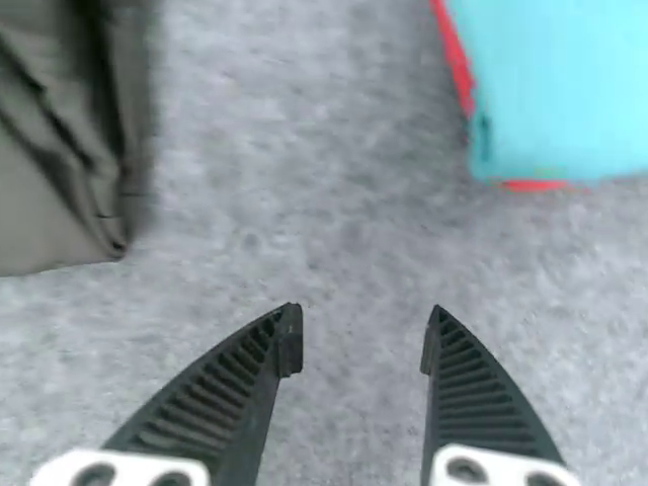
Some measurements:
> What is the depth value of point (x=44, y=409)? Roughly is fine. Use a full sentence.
The picture puts point (x=44, y=409) at a depth of 17 cm.
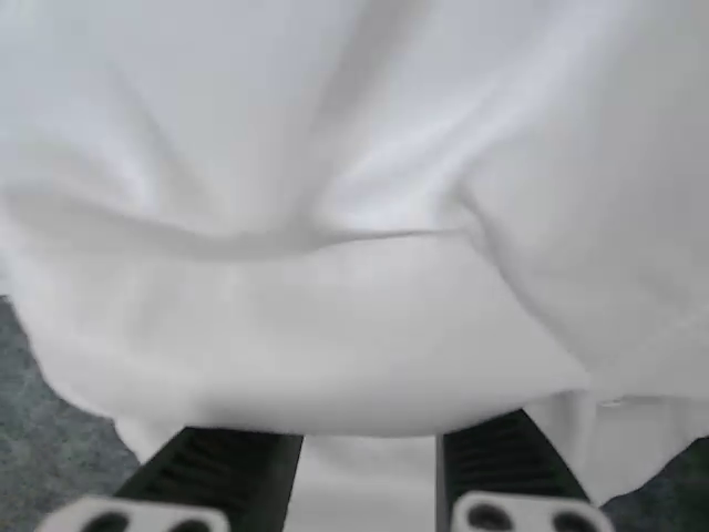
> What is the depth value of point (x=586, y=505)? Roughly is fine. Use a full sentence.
The picture puts point (x=586, y=505) at a depth of 9 cm.
